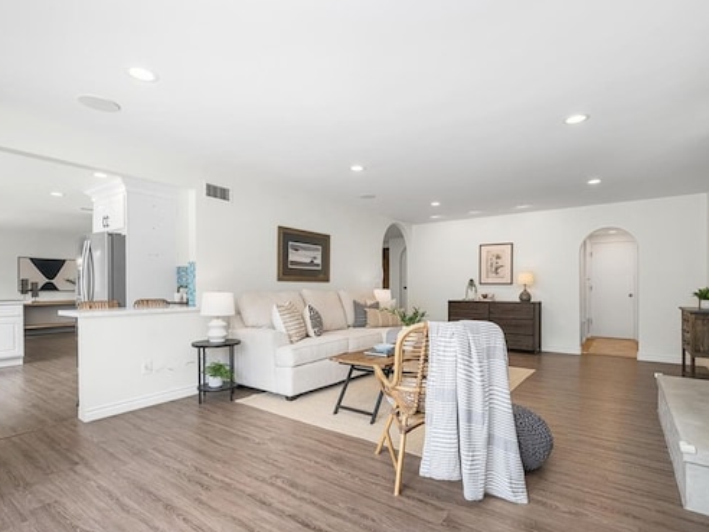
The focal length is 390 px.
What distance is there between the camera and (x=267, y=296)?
466cm

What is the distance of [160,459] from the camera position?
2.56 metres

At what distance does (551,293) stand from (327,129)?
5.15m

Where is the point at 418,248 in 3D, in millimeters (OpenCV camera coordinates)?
(1370, -349, 8142)

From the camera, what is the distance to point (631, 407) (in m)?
3.42

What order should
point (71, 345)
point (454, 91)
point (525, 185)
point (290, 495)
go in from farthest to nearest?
point (71, 345), point (525, 185), point (454, 91), point (290, 495)

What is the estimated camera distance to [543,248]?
6.64 metres

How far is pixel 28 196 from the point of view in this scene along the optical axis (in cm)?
590

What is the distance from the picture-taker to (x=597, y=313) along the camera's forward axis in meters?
8.33

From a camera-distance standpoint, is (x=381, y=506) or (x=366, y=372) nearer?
(x=381, y=506)

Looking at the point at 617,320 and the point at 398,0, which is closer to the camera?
the point at 398,0

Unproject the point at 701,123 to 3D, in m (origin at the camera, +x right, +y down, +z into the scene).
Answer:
(2.74, -1.12, 2.98)

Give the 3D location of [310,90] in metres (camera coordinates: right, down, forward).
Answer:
(-0.28, -1.15, 2.61)

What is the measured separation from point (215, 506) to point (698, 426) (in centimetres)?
270

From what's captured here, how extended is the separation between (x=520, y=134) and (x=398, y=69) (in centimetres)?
151

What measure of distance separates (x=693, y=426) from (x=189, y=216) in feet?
15.0

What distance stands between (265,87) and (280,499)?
2471 mm

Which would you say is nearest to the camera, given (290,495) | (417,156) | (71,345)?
(290,495)

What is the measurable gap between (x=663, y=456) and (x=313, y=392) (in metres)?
3.00

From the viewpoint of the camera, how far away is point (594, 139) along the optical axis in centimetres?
333

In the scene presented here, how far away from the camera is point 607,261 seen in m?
8.27

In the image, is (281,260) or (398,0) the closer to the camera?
(398,0)

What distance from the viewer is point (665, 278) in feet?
18.3
